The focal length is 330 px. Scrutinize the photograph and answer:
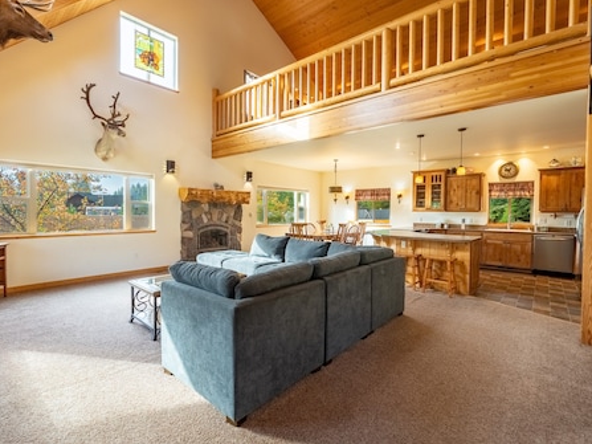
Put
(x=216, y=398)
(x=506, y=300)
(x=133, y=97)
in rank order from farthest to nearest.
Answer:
(x=133, y=97) > (x=506, y=300) > (x=216, y=398)

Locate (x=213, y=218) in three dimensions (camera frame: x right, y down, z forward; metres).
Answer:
(-1.75, -0.09, 6.81)

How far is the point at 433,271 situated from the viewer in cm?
501

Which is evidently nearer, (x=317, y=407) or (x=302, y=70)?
(x=317, y=407)

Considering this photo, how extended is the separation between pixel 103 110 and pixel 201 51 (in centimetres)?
252

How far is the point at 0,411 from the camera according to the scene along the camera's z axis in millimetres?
1876

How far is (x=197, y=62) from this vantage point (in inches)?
253

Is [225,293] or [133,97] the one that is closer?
[225,293]

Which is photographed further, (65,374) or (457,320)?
(457,320)

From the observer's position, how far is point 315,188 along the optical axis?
9.89 metres

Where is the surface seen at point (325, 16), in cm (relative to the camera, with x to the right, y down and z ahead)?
(63, -461, 735)

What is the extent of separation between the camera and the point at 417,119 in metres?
3.99

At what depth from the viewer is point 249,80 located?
7.72 meters

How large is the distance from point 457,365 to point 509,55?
2.96m

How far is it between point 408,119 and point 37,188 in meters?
5.19

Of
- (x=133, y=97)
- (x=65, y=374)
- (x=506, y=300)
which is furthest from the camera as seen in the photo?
(x=133, y=97)

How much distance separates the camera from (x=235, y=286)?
6.43 feet

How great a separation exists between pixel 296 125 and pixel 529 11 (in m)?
2.93

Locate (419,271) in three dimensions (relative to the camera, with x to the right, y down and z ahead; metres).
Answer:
(1.80, 0.72, 4.97)

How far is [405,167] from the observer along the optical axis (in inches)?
327

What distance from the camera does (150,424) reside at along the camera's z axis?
1837 mm

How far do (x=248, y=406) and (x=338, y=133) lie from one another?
146 inches

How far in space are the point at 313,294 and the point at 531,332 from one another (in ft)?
8.04
